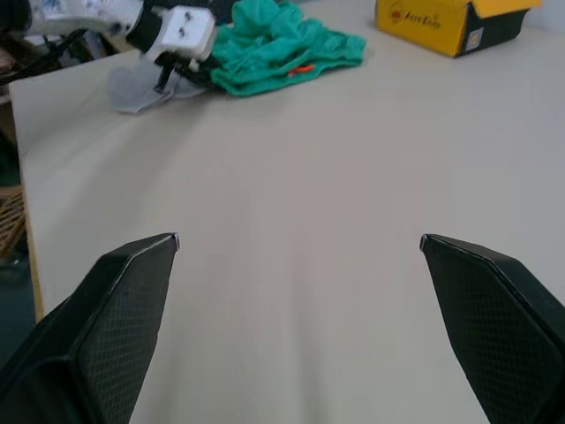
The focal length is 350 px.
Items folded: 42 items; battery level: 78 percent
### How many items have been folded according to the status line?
According to the status line, 42 items have been folded.

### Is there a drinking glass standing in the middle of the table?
No, there is no drinking glass in the middle of the table.

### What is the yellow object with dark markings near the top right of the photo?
It is a yellow box.

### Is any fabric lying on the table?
Yes, there is crumpled fabric lying on the table.

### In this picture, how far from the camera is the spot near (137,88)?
around 0.498 m

